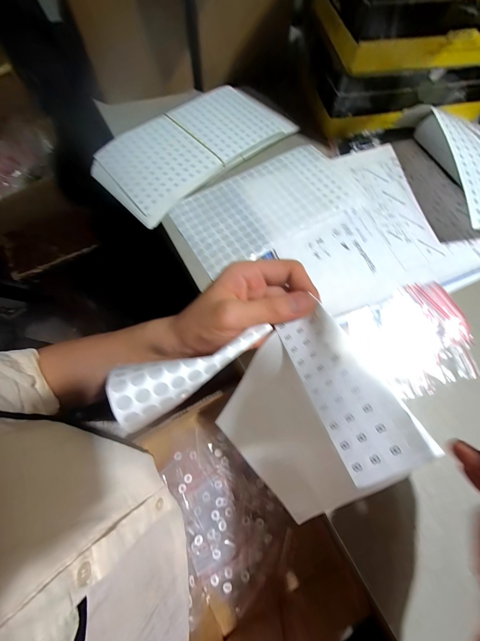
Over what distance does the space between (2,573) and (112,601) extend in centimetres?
8.9

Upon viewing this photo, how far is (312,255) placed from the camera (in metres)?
0.298

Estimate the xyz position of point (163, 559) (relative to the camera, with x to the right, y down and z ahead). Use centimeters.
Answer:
(-7.4, 23.2, 24.8)

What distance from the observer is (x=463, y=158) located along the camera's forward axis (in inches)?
11.23

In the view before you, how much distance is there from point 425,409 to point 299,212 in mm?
251

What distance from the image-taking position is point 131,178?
328 mm

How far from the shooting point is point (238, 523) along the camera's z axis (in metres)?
0.317

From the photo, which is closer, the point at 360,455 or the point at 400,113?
the point at 360,455

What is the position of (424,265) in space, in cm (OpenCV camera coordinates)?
(21.1, -6.3, 29.2)

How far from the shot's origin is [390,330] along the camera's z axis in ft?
0.876

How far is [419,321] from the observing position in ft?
0.884

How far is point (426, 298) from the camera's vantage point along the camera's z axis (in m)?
0.276

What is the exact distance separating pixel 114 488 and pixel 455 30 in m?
0.603

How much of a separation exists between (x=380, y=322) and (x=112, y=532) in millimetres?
316

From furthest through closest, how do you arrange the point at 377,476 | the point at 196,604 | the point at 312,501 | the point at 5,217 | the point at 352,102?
the point at 5,217
the point at 352,102
the point at 196,604
the point at 312,501
the point at 377,476

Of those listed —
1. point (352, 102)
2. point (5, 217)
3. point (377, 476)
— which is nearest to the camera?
point (377, 476)

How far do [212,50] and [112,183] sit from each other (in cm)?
26.2

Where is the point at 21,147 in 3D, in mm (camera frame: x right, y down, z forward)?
(-593, -470, 694)

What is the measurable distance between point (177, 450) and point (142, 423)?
0.140m

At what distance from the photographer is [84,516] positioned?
208mm

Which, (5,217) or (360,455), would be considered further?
(5,217)

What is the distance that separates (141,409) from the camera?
0.564ft
